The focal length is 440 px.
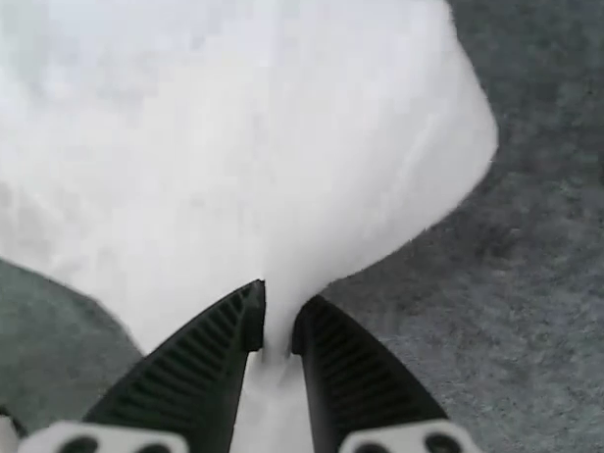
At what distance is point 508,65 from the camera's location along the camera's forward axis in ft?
0.515

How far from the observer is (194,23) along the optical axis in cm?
14.0

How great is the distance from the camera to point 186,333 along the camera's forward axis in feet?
0.337

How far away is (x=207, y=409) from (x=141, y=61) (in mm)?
113

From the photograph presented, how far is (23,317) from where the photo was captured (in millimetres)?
206

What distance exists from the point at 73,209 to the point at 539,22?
18.4 cm

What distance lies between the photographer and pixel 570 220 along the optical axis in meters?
0.182

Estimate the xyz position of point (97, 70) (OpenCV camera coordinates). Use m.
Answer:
(-0.068, -0.052, 0.149)

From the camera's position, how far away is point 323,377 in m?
0.095

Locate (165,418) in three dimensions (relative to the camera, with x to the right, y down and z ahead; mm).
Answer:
(-25, 35, 81)

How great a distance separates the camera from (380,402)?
0.087 metres

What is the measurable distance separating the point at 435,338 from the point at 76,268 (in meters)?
0.165

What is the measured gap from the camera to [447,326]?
0.205 m

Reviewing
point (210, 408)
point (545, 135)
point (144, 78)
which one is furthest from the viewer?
point (545, 135)

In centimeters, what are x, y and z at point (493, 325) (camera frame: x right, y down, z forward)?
(8.9, 4.6, 20.5)

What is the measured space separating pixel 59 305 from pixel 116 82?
110 mm

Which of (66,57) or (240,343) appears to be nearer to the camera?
(240,343)

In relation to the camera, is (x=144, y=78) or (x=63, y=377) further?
(x=63, y=377)

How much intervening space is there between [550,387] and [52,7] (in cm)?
26.9

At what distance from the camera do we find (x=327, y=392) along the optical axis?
0.090m

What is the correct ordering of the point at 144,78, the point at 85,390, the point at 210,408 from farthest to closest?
1. the point at 85,390
2. the point at 144,78
3. the point at 210,408

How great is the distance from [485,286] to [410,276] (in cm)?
3.5
